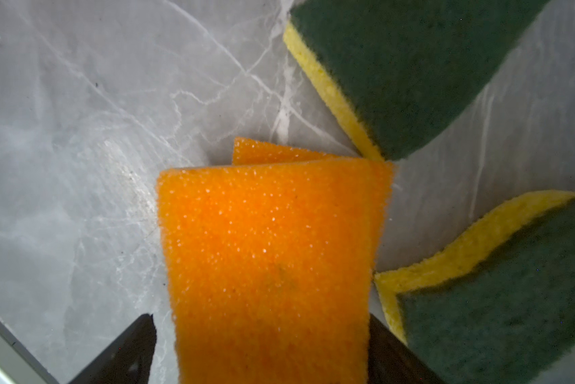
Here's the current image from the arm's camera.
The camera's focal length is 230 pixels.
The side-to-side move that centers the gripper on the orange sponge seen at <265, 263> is 0.1 inches right.
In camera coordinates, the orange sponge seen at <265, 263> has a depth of 2.8 inches.
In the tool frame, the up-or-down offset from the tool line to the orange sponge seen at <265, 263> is 1.5 inches up.
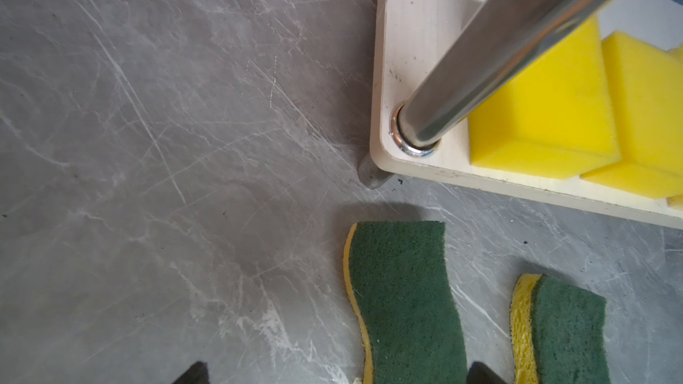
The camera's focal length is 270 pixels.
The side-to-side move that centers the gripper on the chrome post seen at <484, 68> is 2.0 inches right.
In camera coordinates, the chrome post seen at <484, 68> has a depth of 3.7 inches.
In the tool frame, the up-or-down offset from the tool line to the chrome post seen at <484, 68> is 3.6 inches up.
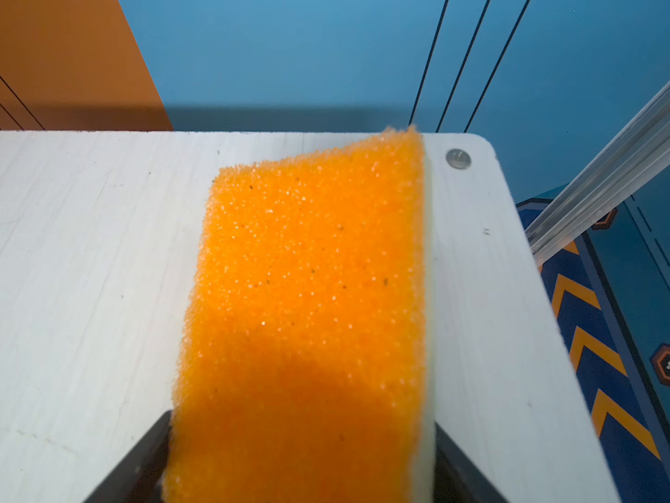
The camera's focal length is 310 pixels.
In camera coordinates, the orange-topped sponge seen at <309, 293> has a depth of 3.2 inches.
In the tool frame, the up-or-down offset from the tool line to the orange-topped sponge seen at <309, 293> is 1.7 inches up.
